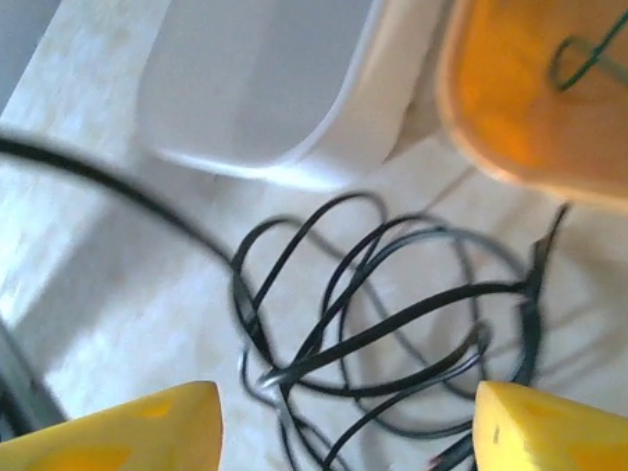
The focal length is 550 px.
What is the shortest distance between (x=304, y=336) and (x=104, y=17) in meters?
0.406

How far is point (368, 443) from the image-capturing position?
0.252 m

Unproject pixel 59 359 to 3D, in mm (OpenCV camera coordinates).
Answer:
(-187, 90, 416)

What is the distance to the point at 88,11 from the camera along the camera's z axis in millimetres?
553

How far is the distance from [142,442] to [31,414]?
38.8 cm

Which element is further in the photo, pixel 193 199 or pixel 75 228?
pixel 75 228

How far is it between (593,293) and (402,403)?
9.5 centimetres

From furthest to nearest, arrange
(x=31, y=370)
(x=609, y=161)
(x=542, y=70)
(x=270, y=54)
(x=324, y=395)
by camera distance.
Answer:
1. (x=31, y=370)
2. (x=270, y=54)
3. (x=324, y=395)
4. (x=542, y=70)
5. (x=609, y=161)

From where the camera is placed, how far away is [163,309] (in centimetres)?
36.1

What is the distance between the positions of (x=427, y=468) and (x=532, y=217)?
0.381 feet

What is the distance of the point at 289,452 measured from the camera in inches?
10.83

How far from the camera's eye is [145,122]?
1.032 feet

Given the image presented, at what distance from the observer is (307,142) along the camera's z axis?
0.231m

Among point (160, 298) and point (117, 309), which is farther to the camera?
point (117, 309)

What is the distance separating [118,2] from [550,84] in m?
0.434

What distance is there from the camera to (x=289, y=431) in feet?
0.916

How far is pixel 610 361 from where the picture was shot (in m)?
0.201

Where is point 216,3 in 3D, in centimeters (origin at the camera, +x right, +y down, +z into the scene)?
(-6.3, -14.9, 34.5)

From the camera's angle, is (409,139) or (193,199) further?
(193,199)

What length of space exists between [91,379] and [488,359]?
27.9 centimetres

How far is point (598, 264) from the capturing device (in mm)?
212

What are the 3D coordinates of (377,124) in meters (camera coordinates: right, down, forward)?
(0.030, -0.053, 0.255)

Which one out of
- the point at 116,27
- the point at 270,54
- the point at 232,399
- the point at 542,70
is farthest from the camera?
the point at 116,27
